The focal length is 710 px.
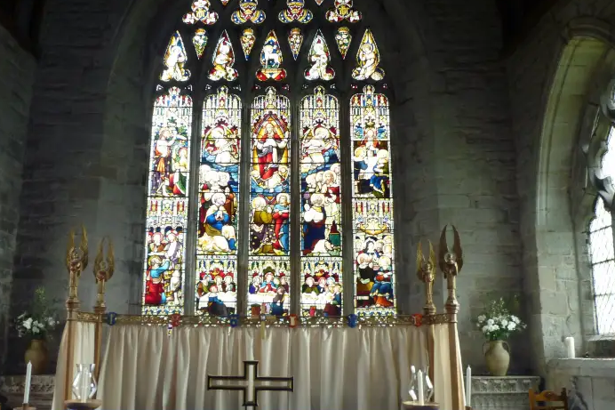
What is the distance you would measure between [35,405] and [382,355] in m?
3.64

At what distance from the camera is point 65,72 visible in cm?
878

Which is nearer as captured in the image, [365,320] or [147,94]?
[365,320]

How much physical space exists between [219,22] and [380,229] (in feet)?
11.9

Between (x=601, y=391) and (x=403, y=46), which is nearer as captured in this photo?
(x=601, y=391)

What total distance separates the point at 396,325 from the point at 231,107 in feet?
13.6

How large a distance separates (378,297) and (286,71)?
10.7 ft

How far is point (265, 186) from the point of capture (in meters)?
9.19

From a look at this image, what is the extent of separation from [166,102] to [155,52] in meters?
0.70

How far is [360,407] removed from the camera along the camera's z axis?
6.49 meters

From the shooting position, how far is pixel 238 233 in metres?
8.98

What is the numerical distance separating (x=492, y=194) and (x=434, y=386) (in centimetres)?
289

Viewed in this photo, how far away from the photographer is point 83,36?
29.2ft

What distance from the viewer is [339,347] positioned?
6662 millimetres

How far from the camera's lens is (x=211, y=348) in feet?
22.0

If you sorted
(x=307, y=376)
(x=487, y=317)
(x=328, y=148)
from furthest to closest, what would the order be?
(x=328, y=148)
(x=487, y=317)
(x=307, y=376)

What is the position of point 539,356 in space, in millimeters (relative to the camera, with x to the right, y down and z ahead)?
(2478, 1619, 7735)

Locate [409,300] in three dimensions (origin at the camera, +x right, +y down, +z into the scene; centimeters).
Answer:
(122, 115, 865)

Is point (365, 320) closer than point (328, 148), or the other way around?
point (365, 320)

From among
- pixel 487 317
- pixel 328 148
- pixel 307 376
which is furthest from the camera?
pixel 328 148

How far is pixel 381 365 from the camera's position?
6.67 metres

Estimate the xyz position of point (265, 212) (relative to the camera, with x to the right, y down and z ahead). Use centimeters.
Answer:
(-54, 9, 909)

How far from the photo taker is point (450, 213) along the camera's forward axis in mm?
8378
